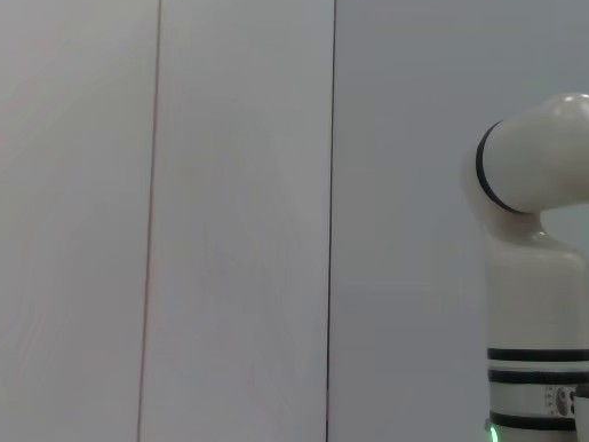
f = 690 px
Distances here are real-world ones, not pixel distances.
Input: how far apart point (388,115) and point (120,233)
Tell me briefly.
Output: The distance is about 473 millimetres.
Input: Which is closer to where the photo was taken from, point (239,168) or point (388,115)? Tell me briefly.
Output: Point (239,168) is the nearer one.
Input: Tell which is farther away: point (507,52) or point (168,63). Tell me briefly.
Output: That would be point (507,52).
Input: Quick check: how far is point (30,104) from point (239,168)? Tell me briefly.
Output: I'd say 282 millimetres.
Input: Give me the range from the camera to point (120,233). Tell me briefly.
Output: Somewhere near 630 millimetres.
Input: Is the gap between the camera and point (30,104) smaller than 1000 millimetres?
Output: yes
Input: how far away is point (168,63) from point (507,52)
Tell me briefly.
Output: Estimated: 469 millimetres.
